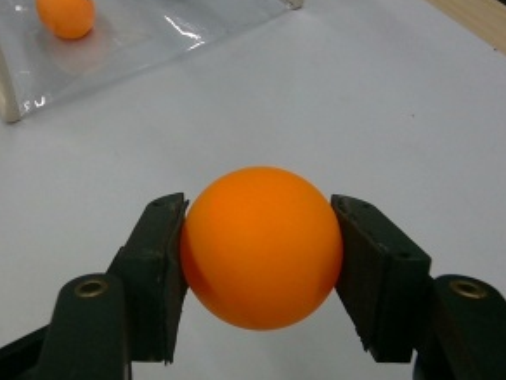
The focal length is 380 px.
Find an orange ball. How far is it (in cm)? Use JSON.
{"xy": [260, 236], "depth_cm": 7.3}
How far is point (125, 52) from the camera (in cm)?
28.0
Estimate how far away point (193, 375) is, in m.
0.176
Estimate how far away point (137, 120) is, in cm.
25.0
